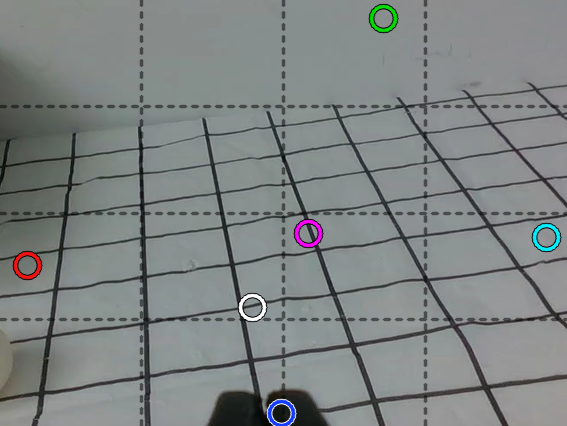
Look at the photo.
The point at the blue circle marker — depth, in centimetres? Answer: 10.5 cm.
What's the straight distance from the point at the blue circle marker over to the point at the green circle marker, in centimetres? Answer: 50.9 cm.
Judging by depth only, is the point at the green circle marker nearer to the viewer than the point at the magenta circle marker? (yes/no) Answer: No.
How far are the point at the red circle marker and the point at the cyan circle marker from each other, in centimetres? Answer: 28.9 cm.
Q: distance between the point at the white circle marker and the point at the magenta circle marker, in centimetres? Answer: 7.3 cm.
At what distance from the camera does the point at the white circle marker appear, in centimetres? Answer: 40.1 cm.
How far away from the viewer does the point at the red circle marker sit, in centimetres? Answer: 44.6 cm.
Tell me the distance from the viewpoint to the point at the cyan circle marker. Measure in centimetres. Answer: 44.0 cm.
